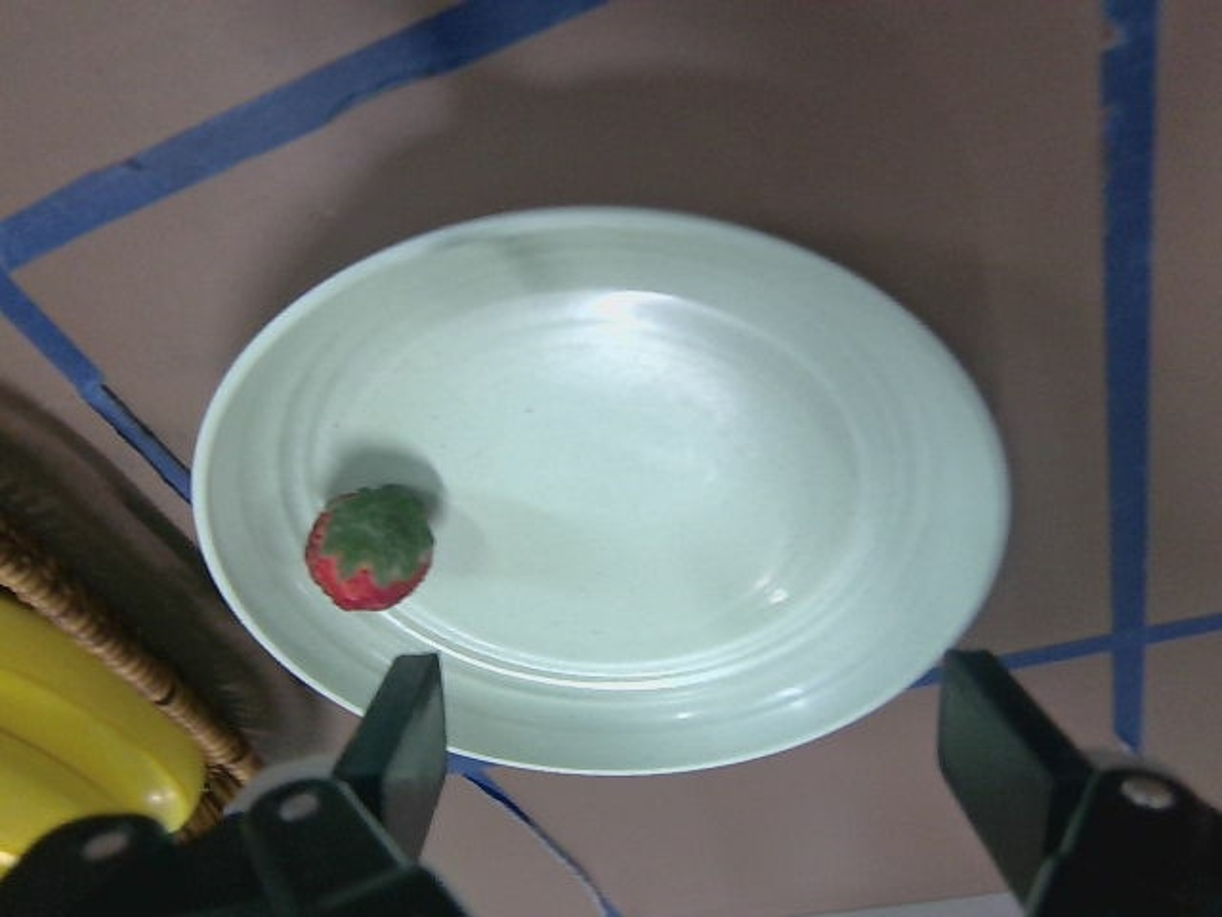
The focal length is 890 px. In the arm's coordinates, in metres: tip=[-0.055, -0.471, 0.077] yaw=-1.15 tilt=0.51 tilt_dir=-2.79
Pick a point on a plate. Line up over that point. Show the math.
Plate: at (711, 476)
Spot straight below the gripper: (688, 417)
Error right in the picture ≈ 0.006 m
Error up in the picture ≈ -0.020 m
Picture right, in the arm's axes = (cos(yaw), sin(yaw)) = (cos(-1.15), sin(-1.15)) = (0.408, -0.913)
Picture up, in the arm's axes = (-sin(yaw), cos(yaw)) = (0.913, 0.408)
Move = error right × picture right + error up × picture up = 0.006 × (0.408, -0.913) + (-0.020) × (0.913, 0.408) = (-0.016, -0.014) m
New position = tip + move = (-0.055, -0.471) + (-0.016, -0.014) = (-0.071, -0.485) m
Distance to move = √((-0.016)² + (-0.014)²) = 0.021 m
Lined up already (within 0.02 m)? 0.021 ≥ 0.02, so no
